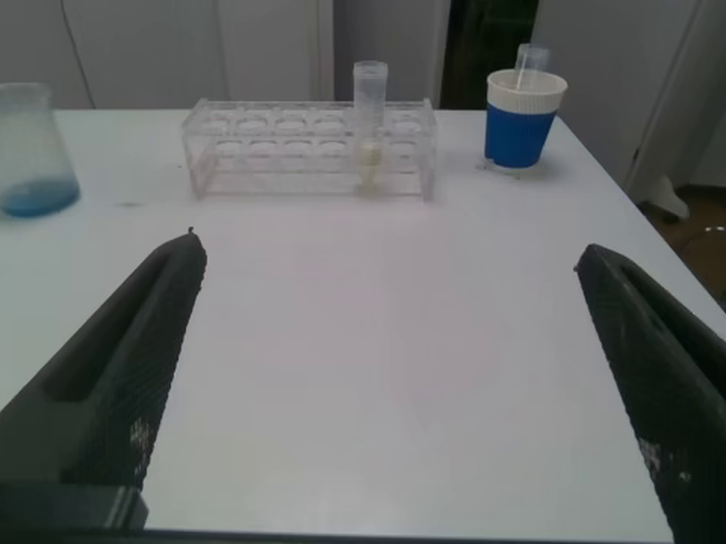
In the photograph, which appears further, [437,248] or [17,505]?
[437,248]

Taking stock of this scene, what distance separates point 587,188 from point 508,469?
34.3cm

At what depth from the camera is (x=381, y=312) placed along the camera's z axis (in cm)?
35.9

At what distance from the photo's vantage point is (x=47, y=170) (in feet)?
1.45

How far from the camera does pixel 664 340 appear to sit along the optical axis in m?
0.09

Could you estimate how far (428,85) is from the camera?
47.20 inches

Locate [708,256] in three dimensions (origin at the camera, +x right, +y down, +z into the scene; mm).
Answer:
(1081, -49, 1553)

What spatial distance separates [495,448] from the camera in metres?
0.27

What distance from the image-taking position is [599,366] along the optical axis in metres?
0.32

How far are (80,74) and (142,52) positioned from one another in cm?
19.8

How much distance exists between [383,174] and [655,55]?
1.31m

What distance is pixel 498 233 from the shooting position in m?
0.44

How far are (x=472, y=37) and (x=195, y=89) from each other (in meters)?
1.69

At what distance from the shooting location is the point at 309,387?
30.5 cm

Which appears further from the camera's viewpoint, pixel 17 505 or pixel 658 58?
pixel 658 58

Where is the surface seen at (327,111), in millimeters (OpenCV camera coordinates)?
(-37, -166, 509)

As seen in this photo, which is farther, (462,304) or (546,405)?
(462,304)
